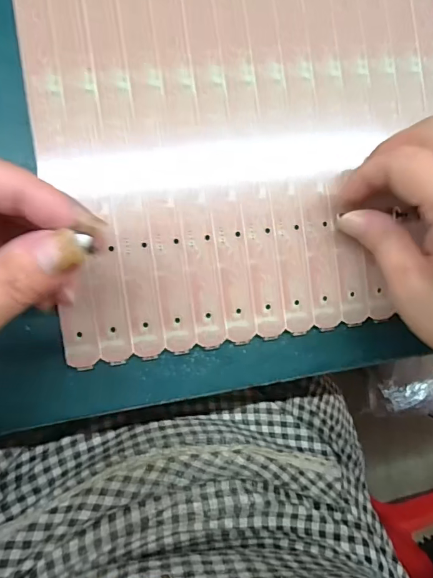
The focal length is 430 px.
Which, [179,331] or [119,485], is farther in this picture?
[119,485]

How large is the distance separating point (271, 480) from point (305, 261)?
0.155m

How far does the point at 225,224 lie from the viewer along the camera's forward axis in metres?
0.240

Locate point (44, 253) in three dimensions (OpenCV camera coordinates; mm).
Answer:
(-56, -11, 144)

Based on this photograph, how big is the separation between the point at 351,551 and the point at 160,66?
0.316m

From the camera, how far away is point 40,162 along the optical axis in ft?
0.738

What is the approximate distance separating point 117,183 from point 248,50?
0.104 meters

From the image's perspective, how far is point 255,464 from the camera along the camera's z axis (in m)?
0.302

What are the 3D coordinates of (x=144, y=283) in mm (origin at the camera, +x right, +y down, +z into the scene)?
(-39, -2, 235)

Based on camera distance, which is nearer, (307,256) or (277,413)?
(307,256)

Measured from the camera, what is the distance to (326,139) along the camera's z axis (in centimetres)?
24.9

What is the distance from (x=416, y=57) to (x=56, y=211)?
0.236 m

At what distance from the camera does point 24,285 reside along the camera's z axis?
14.4 centimetres

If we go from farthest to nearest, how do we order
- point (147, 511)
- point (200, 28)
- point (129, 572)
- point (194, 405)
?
point (194, 405) → point (147, 511) → point (200, 28) → point (129, 572)

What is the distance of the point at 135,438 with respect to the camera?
1.004 ft

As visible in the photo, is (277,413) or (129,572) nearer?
(129,572)

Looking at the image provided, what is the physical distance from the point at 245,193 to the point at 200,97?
0.057m

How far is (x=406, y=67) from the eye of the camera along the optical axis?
0.849ft

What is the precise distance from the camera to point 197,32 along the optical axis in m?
0.240

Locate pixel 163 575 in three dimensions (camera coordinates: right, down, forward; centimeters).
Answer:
(-2.4, 12.9, 19.3)

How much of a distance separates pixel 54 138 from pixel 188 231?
8.3 centimetres

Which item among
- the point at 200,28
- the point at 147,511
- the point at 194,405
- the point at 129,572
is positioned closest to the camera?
the point at 129,572

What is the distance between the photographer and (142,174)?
0.235 m
